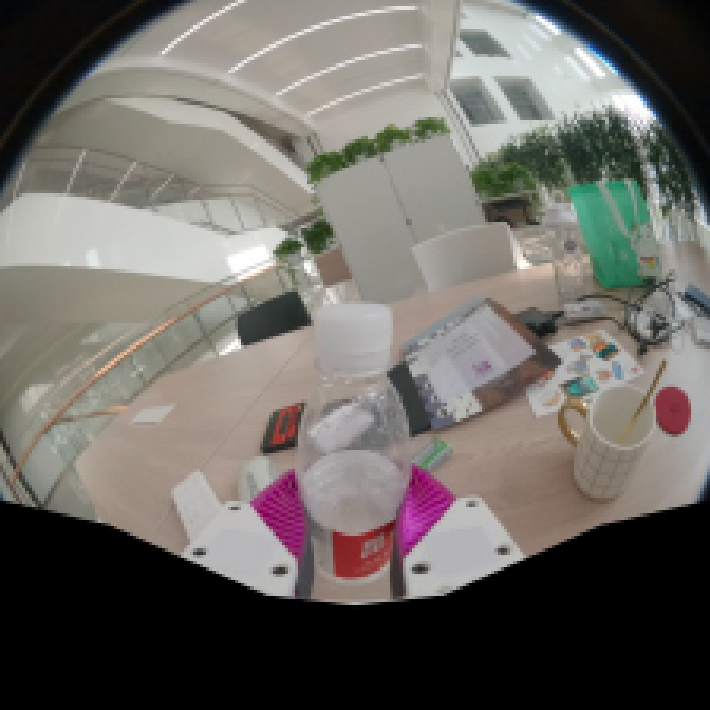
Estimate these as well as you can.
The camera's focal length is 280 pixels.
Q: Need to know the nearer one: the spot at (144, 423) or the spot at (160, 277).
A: The spot at (144, 423).
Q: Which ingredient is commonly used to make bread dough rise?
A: Yeast
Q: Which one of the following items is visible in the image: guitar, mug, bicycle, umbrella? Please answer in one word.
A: Mug
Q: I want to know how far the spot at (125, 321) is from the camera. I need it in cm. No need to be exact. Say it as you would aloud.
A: Two hundred one centimetres.
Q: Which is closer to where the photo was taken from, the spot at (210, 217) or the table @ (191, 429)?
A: The table @ (191, 429).
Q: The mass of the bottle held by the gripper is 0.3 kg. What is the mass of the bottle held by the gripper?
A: 0.3 kg
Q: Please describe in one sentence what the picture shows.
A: A gripper with magenta fingers holds a clear plastic bottle with a white cap above a cluttered wooden table in a bright, modern building with plants.
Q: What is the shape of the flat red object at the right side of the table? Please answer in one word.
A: Round
